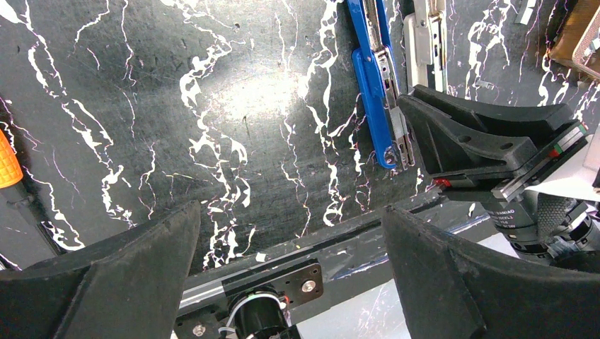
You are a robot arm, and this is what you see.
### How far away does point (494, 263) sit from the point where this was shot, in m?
Approx. 0.076 m.

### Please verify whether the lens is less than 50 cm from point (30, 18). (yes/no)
Yes.

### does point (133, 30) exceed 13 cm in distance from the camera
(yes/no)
Yes.

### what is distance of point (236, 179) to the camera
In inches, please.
Approx. 12.5 in.

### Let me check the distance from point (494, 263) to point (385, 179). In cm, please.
Approx. 32.8 cm.

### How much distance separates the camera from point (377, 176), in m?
Approx. 0.388 m.

